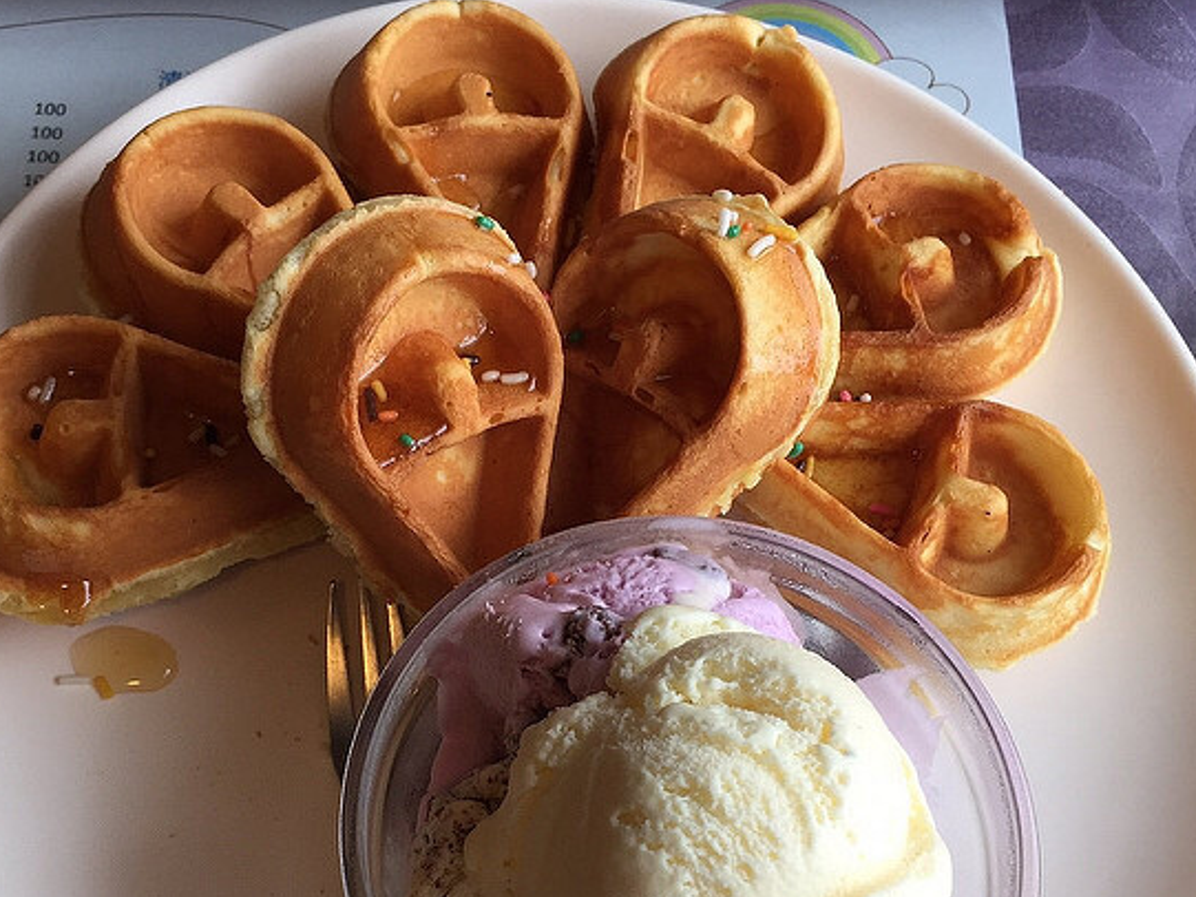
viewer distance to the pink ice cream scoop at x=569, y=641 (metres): 0.366
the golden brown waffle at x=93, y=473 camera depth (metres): 0.410
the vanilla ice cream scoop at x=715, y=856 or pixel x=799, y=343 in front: vanilla ice cream scoop at x=715, y=856
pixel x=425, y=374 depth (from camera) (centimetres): 39.2
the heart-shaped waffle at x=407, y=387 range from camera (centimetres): 39.5
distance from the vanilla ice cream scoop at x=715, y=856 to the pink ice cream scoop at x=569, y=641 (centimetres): 5.2
